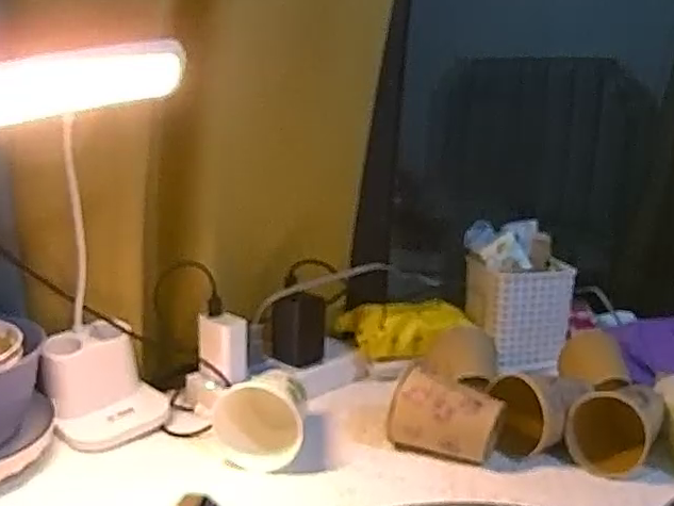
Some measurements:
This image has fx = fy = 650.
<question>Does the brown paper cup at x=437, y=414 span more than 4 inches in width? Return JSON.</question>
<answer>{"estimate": false}</answer>
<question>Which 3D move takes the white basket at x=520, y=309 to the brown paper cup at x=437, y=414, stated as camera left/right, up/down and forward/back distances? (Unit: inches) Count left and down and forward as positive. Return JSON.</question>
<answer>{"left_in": 3.6, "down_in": 3.6, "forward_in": -7.3}</answer>
